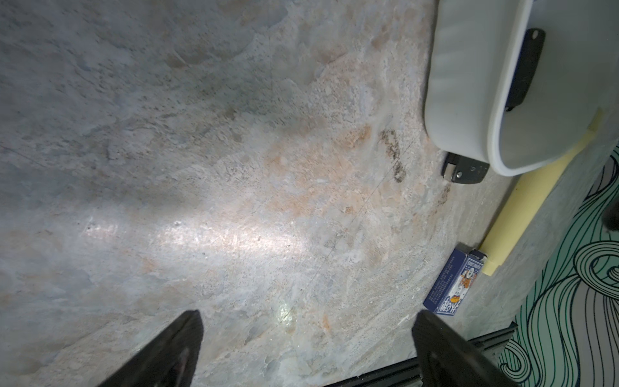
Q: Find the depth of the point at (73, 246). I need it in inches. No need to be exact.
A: Roughly 5 inches.
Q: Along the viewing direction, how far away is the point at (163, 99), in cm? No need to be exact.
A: It's roughly 11 centimeters from the lens.
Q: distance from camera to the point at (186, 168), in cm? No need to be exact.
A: Roughly 13 centimeters from the viewpoint.
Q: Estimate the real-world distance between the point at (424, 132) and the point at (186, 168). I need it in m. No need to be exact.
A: My estimate is 0.20 meters.
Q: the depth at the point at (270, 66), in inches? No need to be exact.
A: That's 5 inches.
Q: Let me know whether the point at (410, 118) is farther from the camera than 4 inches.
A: Yes
